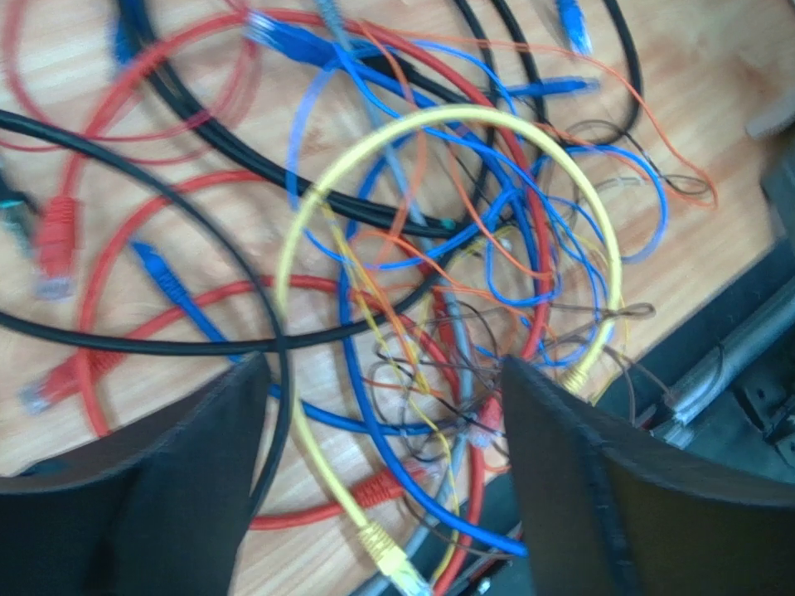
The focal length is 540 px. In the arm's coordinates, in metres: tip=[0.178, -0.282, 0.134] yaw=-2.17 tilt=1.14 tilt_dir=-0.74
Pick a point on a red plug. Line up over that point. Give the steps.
Red plug: at (57, 232)
Going straight down, the gripper lands at: (310, 399)
Error right in the image ≈ -0.113 m
Error up in the image ≈ 0.062 m
Image right, in the arm's axes = (cos(yaw), sin(yaw)) = (cos(-2.17), sin(-2.17)) = (-0.564, -0.826)
Image up, in the arm's axes = (-sin(yaw), cos(yaw)) = (0.826, -0.564)
Move = error right × image right + error up × image up = -0.113 × (-0.564, -0.826) + 0.062 × (0.826, -0.564) = (0.115, 0.058) m
New position = tip + move = (0.178, -0.282) + (0.115, 0.058) = (0.293, -0.224) m
Distance to move = √(0.115² + 0.058²) = 0.129 m
Already lined up (within 0.02 m)? 0.129 ≥ 0.02, so no
